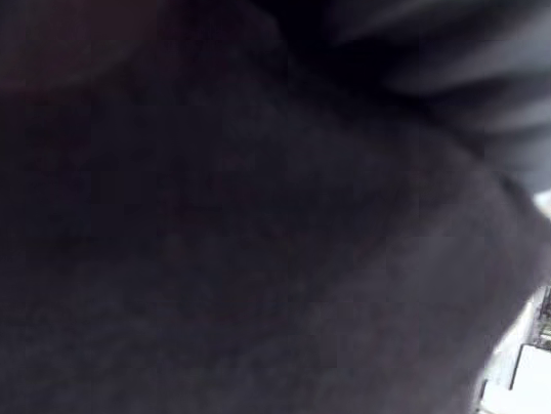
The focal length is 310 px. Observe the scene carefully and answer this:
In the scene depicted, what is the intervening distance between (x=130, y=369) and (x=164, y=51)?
58 millimetres

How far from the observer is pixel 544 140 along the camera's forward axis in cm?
6.2

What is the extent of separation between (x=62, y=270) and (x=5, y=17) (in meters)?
0.042

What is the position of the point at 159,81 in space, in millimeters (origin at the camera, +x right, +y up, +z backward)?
(-22, 24, -64)

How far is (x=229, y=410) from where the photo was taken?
0.051 m

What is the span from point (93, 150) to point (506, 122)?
0.079m

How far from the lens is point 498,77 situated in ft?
0.183

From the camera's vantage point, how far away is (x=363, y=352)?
0.058 m

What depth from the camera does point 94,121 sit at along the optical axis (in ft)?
0.201

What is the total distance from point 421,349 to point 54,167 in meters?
0.078

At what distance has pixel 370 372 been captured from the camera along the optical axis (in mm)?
57

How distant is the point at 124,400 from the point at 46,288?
2.2cm

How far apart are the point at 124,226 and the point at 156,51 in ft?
0.114

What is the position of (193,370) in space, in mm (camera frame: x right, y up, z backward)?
(-14, -28, -51)

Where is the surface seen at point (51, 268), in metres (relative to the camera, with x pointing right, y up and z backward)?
(-0.037, -0.010, -0.054)

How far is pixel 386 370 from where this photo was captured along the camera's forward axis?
0.058 meters

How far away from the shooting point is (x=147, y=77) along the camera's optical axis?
6.4 cm

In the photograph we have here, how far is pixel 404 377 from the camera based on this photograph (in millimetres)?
59
